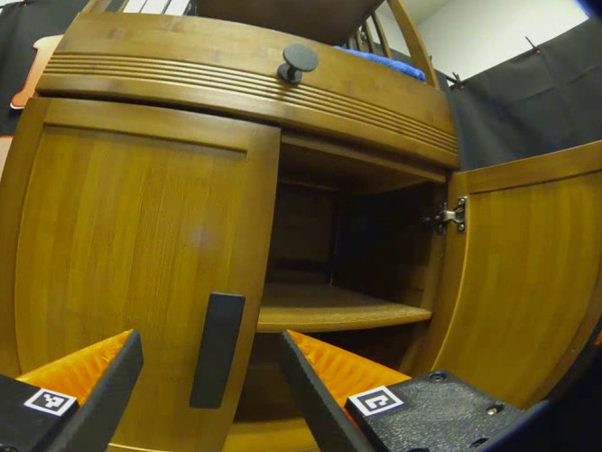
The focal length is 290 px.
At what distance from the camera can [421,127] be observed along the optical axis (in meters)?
0.33

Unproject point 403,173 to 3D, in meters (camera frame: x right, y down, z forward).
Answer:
(0.133, -0.069, 0.344)

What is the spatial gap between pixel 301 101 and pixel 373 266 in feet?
1.12

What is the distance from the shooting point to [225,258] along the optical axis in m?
0.25

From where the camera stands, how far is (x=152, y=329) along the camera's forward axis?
223 mm

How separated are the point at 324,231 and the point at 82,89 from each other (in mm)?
544

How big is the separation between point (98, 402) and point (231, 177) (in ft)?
0.71

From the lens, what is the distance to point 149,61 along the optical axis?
8.35 inches

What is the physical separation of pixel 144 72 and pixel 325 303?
1.276 feet

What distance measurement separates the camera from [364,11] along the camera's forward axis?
537mm

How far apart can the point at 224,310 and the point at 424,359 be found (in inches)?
11.83

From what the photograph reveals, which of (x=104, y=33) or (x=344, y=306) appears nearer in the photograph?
(x=104, y=33)

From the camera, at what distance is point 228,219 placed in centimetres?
24.7

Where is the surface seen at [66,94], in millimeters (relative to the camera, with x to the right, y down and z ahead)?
(-217, -144, 181)

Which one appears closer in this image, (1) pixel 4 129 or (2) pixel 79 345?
(2) pixel 79 345

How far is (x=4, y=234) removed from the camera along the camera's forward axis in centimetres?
15.8

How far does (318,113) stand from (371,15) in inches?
21.95

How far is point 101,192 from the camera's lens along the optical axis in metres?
0.20

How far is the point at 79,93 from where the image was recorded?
18.6 cm

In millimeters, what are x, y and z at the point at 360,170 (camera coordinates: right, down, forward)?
(79, -78, 363)

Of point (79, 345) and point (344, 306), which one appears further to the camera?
point (344, 306)
